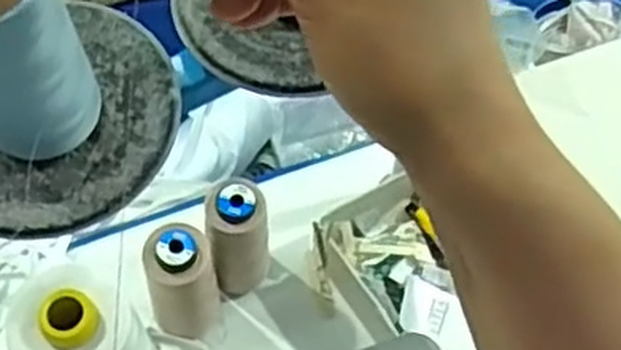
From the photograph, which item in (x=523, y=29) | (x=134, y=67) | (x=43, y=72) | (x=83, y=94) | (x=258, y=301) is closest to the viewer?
(x=43, y=72)

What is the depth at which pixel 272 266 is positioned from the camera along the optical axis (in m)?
0.703

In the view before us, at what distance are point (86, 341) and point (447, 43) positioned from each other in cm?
33.1

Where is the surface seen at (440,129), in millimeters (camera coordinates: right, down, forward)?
(35, -12, 248)

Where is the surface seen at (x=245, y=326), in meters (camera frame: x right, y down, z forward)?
(-0.049, 0.114, 0.690)

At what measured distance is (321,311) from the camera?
2.275 feet

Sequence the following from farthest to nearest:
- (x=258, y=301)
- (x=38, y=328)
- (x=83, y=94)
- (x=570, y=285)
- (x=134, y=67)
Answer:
(x=258, y=301) > (x=38, y=328) > (x=134, y=67) > (x=83, y=94) > (x=570, y=285)

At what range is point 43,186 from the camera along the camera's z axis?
390 mm

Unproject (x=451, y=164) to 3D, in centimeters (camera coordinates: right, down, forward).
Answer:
(3.8, -0.3, 25.0)

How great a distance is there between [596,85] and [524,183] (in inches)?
23.37

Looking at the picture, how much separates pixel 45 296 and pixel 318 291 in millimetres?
250

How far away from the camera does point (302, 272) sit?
707 millimetres

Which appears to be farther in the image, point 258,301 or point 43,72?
point 258,301

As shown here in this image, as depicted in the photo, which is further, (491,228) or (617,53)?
(617,53)

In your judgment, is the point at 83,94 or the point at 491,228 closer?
the point at 491,228

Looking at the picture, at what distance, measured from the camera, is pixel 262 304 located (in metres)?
0.696

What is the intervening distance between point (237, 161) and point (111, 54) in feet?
1.468

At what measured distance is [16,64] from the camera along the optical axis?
1.088 ft

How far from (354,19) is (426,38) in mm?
20

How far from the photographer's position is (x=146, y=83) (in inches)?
16.14

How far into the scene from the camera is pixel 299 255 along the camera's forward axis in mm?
714

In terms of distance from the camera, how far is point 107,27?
427 millimetres

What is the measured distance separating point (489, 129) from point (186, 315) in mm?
437
